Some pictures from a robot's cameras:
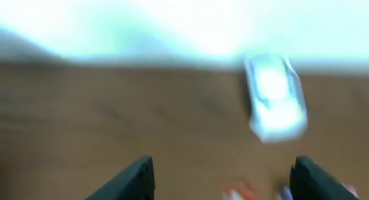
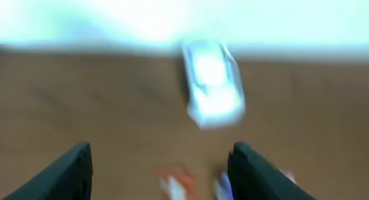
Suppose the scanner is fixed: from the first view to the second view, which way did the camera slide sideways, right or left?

Right.

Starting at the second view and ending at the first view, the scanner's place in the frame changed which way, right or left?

Right.

